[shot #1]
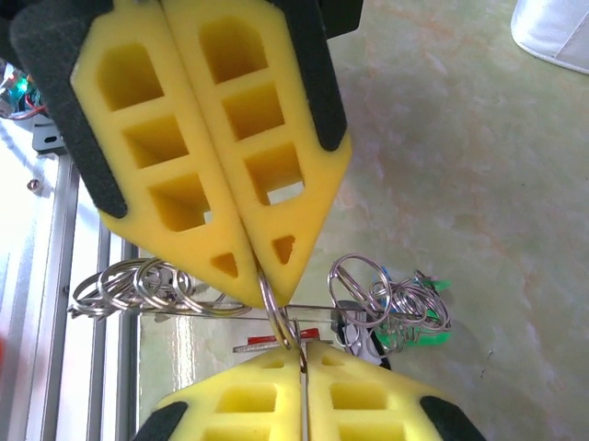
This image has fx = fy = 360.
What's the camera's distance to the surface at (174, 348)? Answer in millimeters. 239 millimetres.
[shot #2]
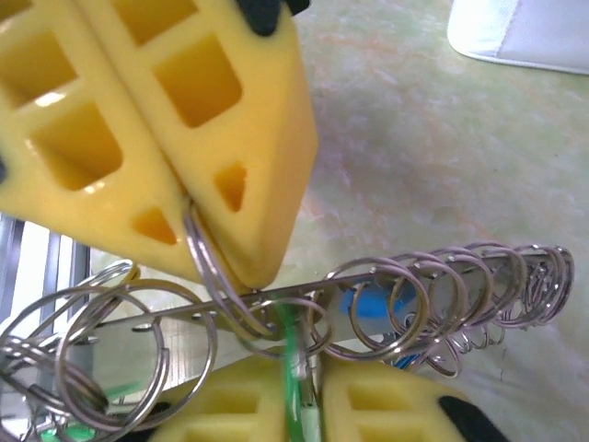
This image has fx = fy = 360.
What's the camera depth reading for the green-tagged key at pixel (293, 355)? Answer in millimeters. 75 millimetres.
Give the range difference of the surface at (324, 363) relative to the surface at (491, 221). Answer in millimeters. -156 millimetres.
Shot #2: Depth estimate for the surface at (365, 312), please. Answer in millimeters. 91 millimetres.
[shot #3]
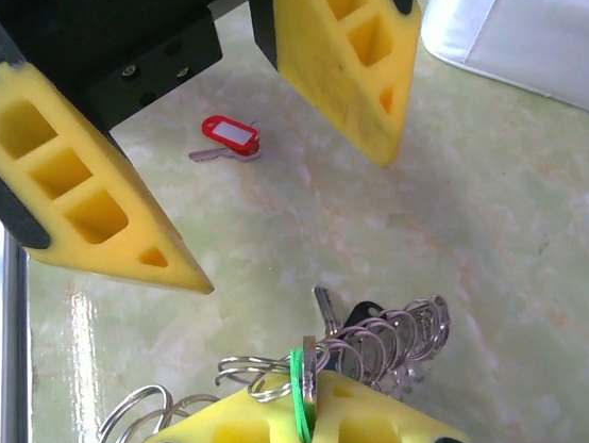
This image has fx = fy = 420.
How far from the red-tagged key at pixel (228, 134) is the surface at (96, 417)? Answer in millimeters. 203 millimetres.
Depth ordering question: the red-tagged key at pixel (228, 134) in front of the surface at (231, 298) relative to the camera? No.
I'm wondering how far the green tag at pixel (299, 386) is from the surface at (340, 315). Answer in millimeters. 184 millimetres.
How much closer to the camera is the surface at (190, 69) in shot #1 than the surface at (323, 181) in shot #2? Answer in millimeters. 202 millimetres.
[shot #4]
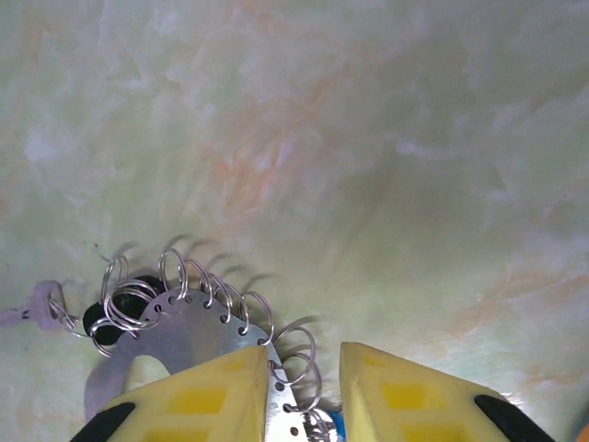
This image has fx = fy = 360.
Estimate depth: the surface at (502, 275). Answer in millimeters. 129 millimetres.
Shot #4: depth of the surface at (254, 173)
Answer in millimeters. 152 millimetres.
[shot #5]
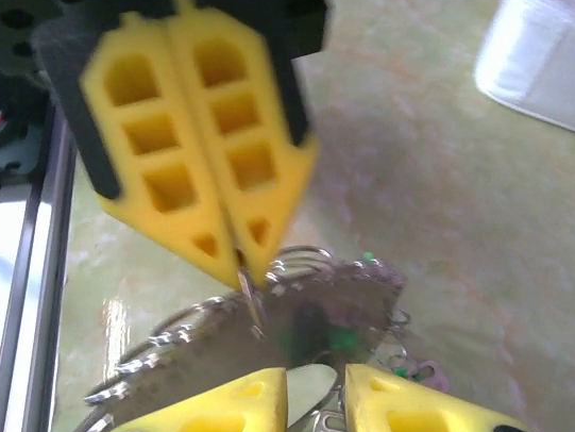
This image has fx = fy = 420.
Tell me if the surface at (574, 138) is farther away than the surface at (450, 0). No.
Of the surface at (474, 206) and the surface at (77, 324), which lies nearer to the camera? The surface at (77, 324).
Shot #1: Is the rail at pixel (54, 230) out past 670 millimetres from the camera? No.
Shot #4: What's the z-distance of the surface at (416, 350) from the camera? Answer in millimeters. 139 millimetres.
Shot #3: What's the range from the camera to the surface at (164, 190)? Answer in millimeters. 291 millimetres.
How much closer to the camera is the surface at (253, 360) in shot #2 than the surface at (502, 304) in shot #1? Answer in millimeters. 155 millimetres.
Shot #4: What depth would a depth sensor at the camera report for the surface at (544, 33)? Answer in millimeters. 119 millimetres.
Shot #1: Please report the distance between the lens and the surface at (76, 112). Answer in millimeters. 64 millimetres.
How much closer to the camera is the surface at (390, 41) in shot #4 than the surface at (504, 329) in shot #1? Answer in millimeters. 97 millimetres.
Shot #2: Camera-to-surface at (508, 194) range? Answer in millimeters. 244 millimetres.
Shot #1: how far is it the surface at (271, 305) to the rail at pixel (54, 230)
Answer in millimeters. 276 millimetres.
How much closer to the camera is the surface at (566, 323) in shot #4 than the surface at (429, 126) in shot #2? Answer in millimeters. 162 millimetres.
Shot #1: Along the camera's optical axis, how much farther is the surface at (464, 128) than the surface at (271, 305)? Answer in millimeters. 214 millimetres.
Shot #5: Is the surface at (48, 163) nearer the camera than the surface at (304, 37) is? No.
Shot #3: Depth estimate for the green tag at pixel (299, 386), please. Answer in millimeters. 74 millimetres.
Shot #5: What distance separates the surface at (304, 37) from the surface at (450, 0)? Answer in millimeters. 384 millimetres.
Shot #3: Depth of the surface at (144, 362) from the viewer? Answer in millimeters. 233 millimetres.
